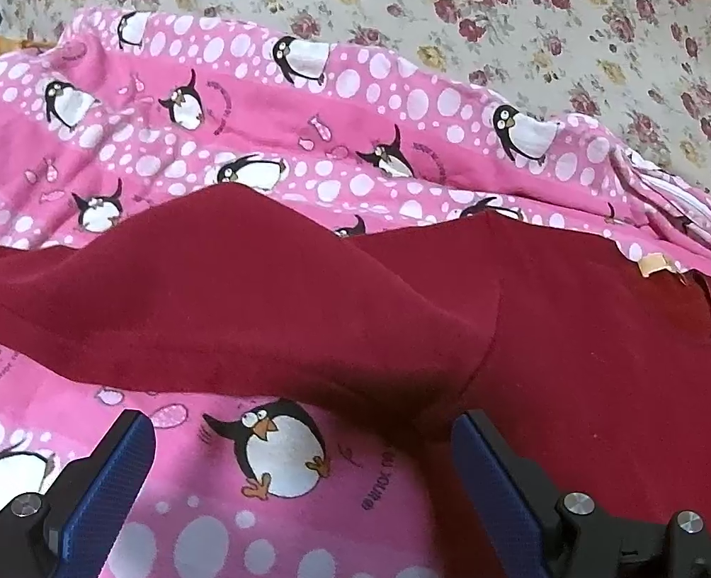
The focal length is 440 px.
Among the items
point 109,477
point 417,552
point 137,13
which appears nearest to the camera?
point 109,477

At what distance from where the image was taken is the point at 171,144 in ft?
1.085

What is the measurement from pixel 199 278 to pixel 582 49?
37.9 centimetres

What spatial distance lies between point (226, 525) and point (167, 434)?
4.5 centimetres

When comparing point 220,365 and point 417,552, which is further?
point 220,365

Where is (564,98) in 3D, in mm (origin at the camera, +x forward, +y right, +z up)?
(323, 186, 163)

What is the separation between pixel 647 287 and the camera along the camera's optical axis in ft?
0.896

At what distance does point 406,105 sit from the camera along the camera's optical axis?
0.323 m

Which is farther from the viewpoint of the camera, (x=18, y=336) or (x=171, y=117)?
(x=171, y=117)

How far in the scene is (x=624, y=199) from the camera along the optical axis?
0.317 metres

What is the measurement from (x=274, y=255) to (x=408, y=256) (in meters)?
0.081

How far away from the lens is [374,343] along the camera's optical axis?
0.169 metres

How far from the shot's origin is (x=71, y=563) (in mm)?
51

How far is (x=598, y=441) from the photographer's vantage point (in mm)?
156

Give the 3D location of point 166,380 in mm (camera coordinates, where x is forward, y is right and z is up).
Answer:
(167, -78, -38)

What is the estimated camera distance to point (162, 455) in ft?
0.473

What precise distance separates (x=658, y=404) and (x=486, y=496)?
0.153 m

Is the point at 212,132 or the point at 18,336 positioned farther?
the point at 212,132

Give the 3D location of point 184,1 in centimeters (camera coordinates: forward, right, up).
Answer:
(35.3, -16.6, 30.0)

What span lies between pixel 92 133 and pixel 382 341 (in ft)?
0.967

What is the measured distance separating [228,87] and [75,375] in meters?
0.285

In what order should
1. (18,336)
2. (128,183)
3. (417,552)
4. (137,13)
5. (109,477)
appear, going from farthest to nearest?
(137,13)
(128,183)
(18,336)
(417,552)
(109,477)

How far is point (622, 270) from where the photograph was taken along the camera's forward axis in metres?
0.281
